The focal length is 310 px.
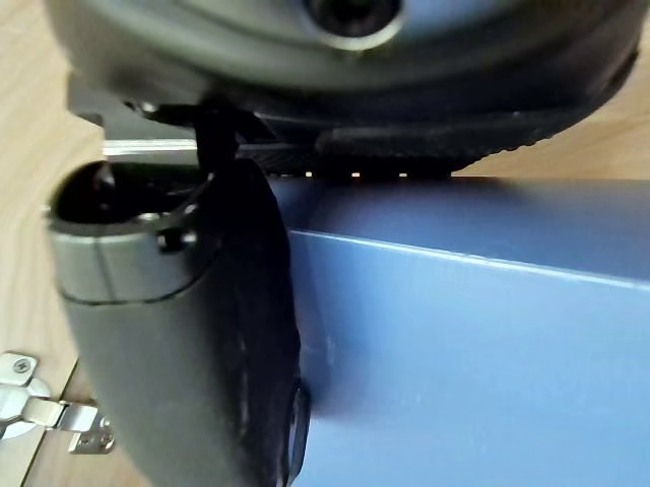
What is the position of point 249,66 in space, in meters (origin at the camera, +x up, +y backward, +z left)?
(0.025, -0.043, 0.012)

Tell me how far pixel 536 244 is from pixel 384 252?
31 millimetres

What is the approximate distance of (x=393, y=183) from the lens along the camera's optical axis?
91 mm

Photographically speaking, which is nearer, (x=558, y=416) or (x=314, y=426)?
(x=558, y=416)

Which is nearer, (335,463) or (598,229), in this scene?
(598,229)

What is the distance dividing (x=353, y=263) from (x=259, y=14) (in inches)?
1.92

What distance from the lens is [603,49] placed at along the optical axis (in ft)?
0.14

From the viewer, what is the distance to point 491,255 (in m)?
0.06

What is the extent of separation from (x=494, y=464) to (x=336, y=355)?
0.165ft

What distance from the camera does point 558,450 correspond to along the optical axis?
2.88 inches

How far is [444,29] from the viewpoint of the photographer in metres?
0.04

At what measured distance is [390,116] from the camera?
0.174 ft

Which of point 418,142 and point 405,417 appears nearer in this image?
point 418,142

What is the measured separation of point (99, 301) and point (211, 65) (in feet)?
0.13

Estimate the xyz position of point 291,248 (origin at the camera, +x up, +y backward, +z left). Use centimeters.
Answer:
(0.0, -7.5, 1.0)

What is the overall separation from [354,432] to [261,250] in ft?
0.23

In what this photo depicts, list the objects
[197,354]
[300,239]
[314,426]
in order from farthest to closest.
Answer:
[314,426] > [300,239] > [197,354]

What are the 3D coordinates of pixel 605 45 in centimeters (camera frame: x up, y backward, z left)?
(2.8, -4.2, -3.8)

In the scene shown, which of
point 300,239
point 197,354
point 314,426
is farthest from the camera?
point 314,426

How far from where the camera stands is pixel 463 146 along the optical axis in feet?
0.21

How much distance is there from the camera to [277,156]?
7.9 cm

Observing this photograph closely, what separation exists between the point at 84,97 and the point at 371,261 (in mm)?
62

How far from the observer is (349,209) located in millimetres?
80
